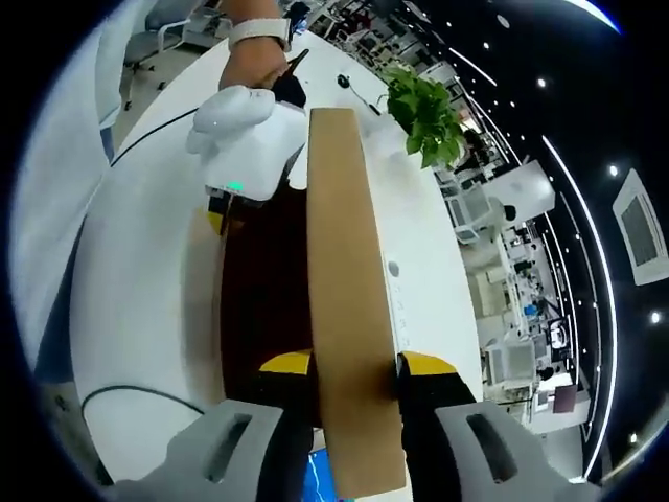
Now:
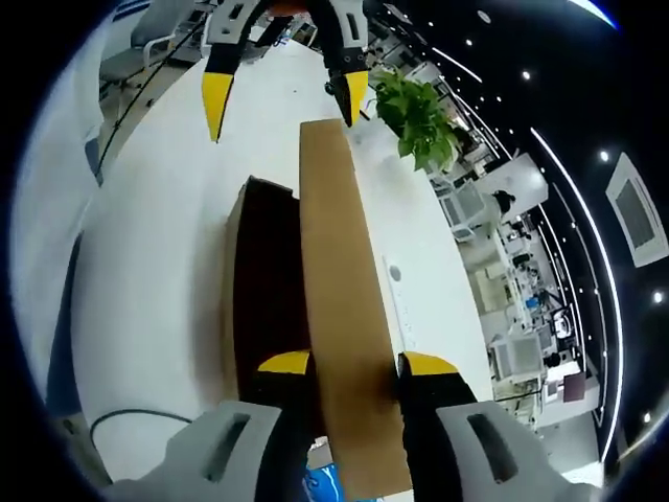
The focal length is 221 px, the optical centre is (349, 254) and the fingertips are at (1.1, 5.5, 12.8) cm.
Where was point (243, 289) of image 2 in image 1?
[235, 278]
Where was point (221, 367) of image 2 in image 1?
[211, 353]
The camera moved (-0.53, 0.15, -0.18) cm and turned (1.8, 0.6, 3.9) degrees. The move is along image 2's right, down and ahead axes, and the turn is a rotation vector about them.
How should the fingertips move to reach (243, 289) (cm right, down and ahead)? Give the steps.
Same point in image 1: (235, 278)
Lens distortion: small
Without the rotation = (235, 278) rotated by (-1.8, -0.6, -3.9) degrees = (234, 293)
Disparity in x = 234 - 243 = -9 px, too small to triangulate
Depth by eye ≈ 17.9 cm
Right of the camera ≈ -9.5 cm
Down from the camera ≈ 3.1 cm
From the fingertips = (right, down, depth) - fingertips = (-9.5, 3.1, 17.9) - (1.1, 5.5, 12.8) = (-10.6, -2.4, 5.1) cm
Between the fingers? no
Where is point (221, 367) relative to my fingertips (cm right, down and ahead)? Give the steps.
Same point in image 1: (211, 353)
Lens distortion: too large to triangulate
Depth by eye ≈ 20.0 cm
Right of the camera ≈ -14.9 cm
Down from the camera ≈ 13.2 cm
From the fingertips = (right, down, depth) - fingertips = (-14.9, 13.2, 20.0) - (1.1, 5.5, 12.8) = (-16.0, 7.7, 7.2) cm
Between the fingers? no
